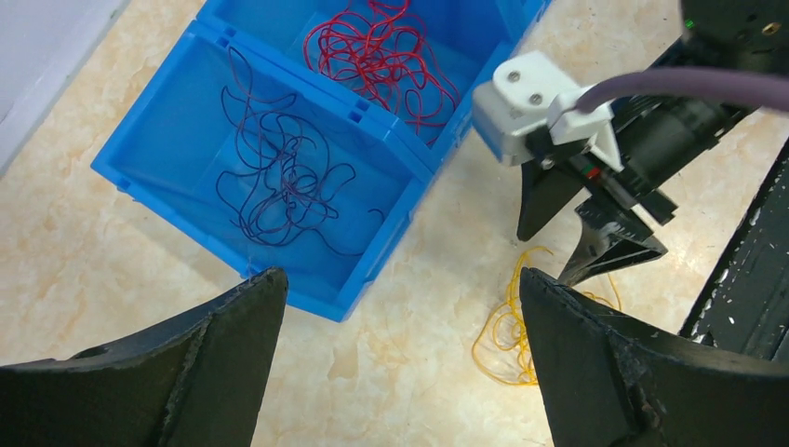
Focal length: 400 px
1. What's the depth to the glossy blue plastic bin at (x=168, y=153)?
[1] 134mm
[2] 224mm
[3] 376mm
[3] 376mm
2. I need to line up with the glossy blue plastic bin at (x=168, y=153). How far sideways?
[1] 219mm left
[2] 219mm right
[1] 219mm left
